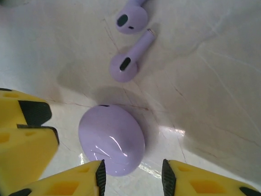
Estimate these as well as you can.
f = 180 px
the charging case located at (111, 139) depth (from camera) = 10.6 centimeters
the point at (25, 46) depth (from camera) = 16.0 centimeters
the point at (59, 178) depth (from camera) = 7.0 centimeters
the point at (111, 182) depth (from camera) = 15.2 centimeters
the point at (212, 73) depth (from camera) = 8.1 centimeters
